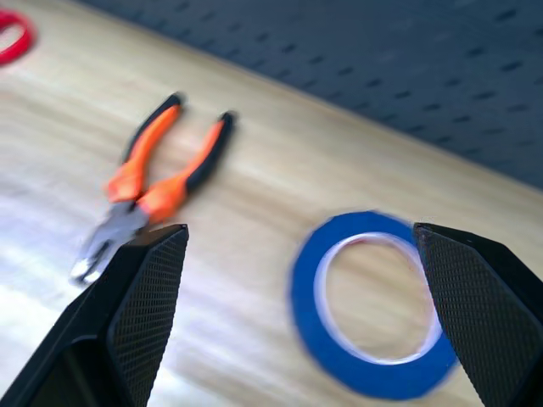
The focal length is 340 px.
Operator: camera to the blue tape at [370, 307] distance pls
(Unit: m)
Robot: approx. 0.199 meters
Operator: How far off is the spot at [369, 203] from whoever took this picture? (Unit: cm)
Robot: approx. 23.7 centimeters
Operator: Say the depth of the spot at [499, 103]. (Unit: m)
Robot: approx. 0.215 meters
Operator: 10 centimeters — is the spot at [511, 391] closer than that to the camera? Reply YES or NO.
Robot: YES
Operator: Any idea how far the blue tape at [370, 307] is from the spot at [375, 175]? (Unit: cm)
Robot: approx. 10.1 centimeters
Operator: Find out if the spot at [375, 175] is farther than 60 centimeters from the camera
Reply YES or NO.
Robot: NO
